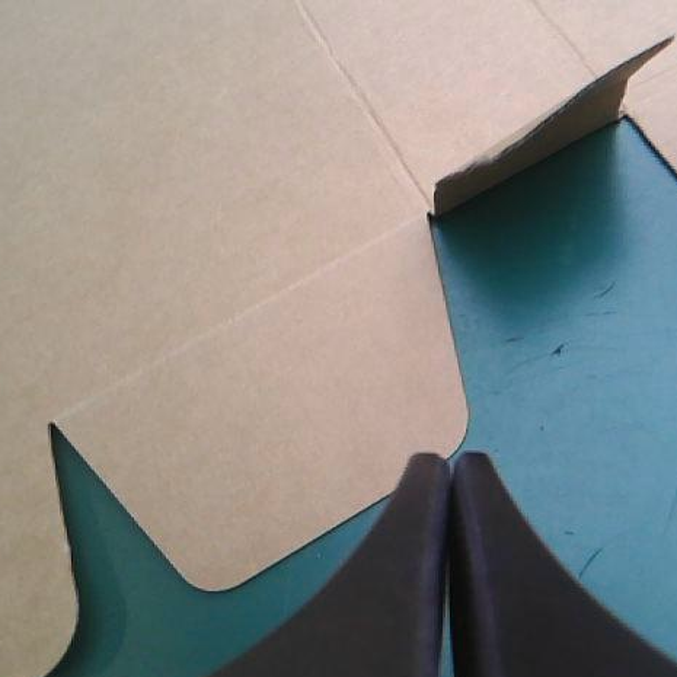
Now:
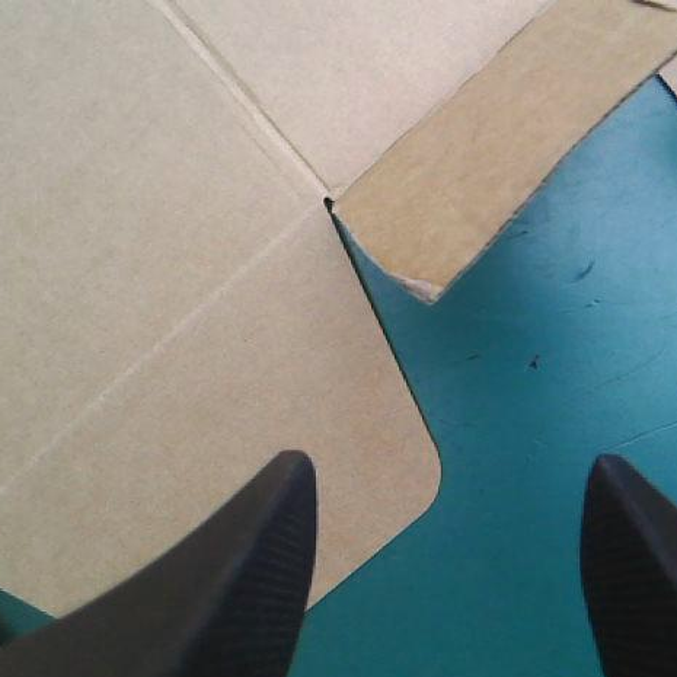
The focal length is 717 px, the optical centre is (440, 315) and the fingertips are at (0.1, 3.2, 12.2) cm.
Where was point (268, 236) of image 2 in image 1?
[378, 228]
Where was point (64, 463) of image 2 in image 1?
[183, 367]
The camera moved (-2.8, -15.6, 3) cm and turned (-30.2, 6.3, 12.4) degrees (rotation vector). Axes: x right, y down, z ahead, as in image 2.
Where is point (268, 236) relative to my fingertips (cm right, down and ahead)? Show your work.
Same point in image 1: (378, 228)
Lens distortion: small
With the camera's turn undone = (378, 228) rotated by (30.2, -6.3, -12.4) degrees = (201, -199)
Shift in y = -199 - 236 = -435 px
Pixels from centre = -199 - 315 = -514 px
Depth = (focal length * move down - pixels from centre * move ahead) / shift = (717 * (-15.6) - (-514) * 3) / (-435) = (-11185.2 - (-1542)) / (-435) = -9643.2 / (-435) = 22.2 cm
Right of the camera = (x - centre x) * depth / focal length = (268 - 440) * 22.2 / 717 = -5.3 cm
Down from the camera = (y - centre y) * depth / focal length = (236 - 315) * 22.2 / 717 = -2.4 cm
From the fingertips = (right, down, depth) - fingertips = (-5.3, -2.4, 22.2) - (0.1, 3.2, 12.2) = (-5.4, -5.6, 10.0) cm
Would closing now pinch that exact spot? no
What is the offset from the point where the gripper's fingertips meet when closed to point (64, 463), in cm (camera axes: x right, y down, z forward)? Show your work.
Same point in image 1: (183, 367)
Lens distortion: small
With the camera's turn undone = (183, 367) rotated by (30.2, -6.3, -12.4) degrees = (36, 36)
Shift in y = 36 - 463 = -427 px
Pixels from centre = 36 - 315 = -279 px
Depth = (focal length * move down - pixels from centre * move ahead) / shift = (717 * (-15.6) - (-279) * 3) / (-427) = (-11185.2 - (-837)) / (-427) = -10348.2 / (-427) = 24.2 cm
Right of the camera ~ -12.5 cm
Down from the camera ~ 5.0 cm
From the fingertips = (right, down, depth) - fingertips = (-12.5, 5.0, 24.2) - (0.1, 3.2, 12.2) = (-12.6, 1.8, 12.0) cm
Would closing now pinch that exact spot? no
